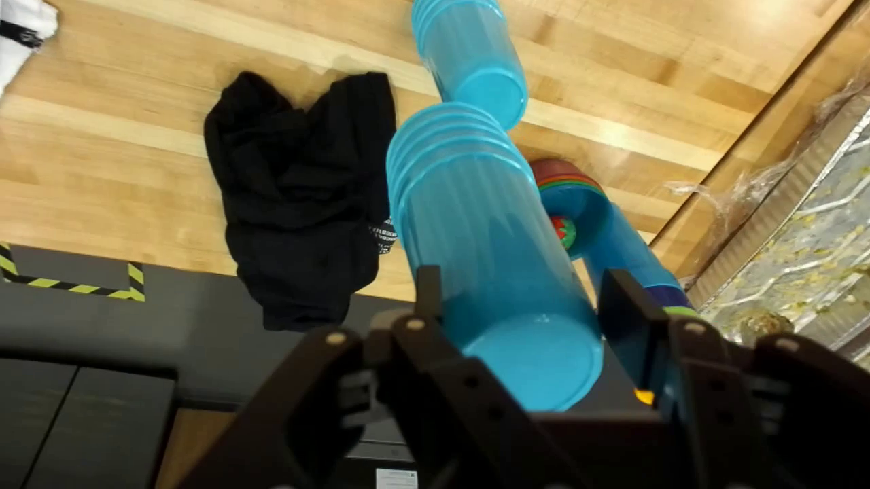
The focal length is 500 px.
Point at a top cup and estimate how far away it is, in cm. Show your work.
Location: (466, 51)
Edge pixels: (433, 74), (513, 47)
Size in the image = √((513 - 433)² + (74 - 47)²) = 84 px
Real size ≈ 5.7 cm
Distance from the camera = focal length × real size / size in the image = 500 × 5.7 / 84 = 33.9 cm
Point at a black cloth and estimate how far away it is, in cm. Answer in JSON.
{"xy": [297, 160], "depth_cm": 44.9}
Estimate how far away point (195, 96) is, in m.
0.47
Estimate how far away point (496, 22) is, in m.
0.36
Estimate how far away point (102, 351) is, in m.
2.21
